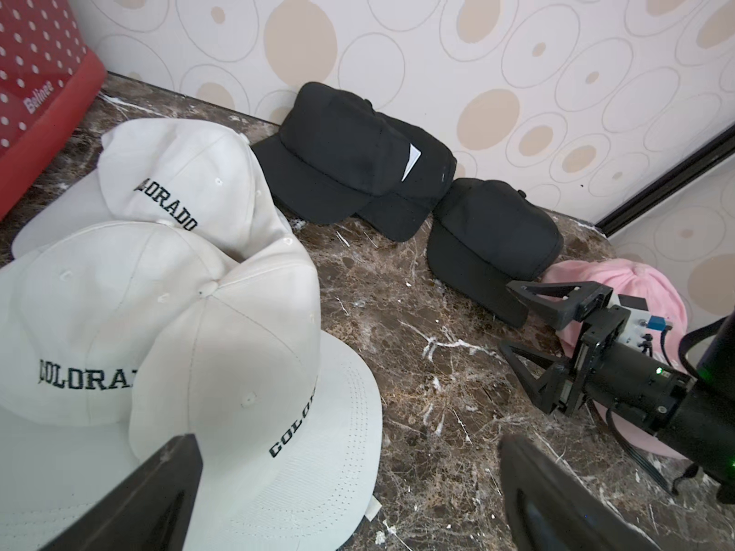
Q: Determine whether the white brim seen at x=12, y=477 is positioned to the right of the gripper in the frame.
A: No.
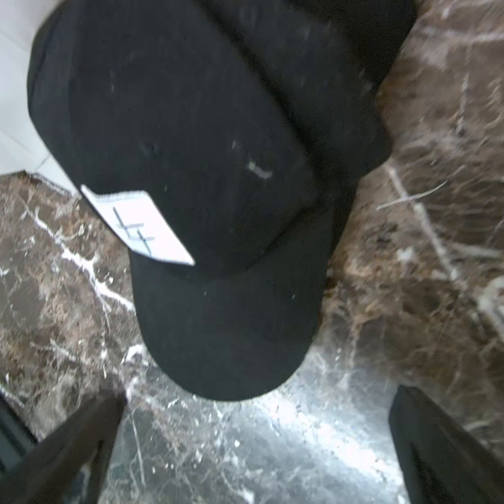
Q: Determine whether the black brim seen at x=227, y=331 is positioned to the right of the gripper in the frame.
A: No.
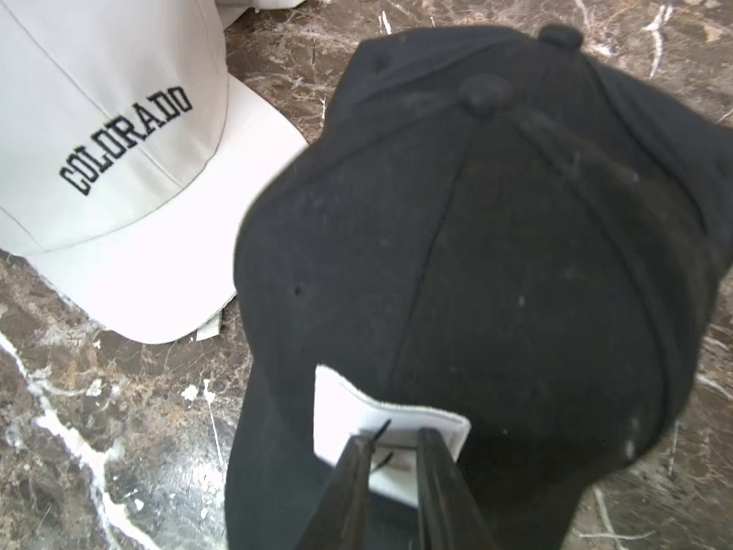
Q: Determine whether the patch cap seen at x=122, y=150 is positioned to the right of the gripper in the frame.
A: No.
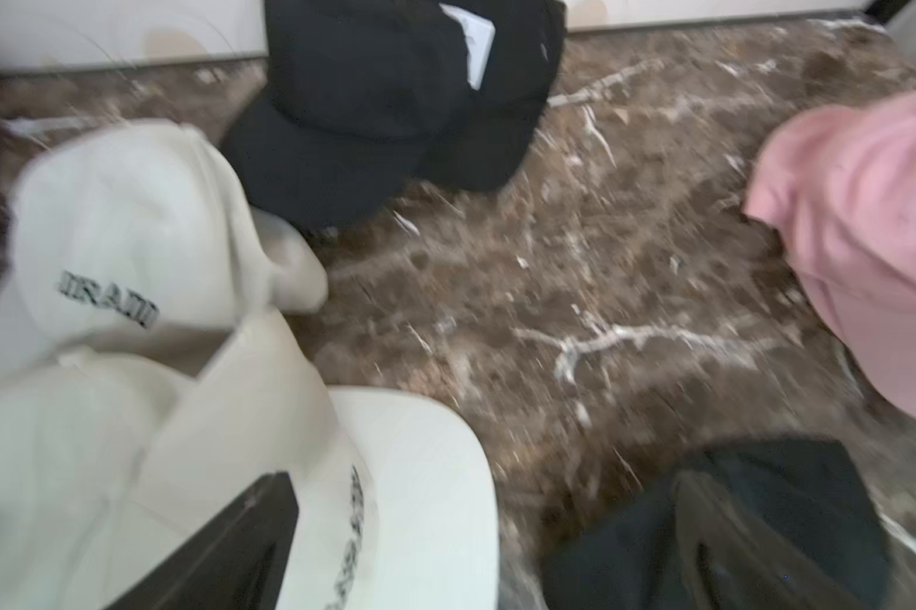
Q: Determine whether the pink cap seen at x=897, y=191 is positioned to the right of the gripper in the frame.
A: Yes.
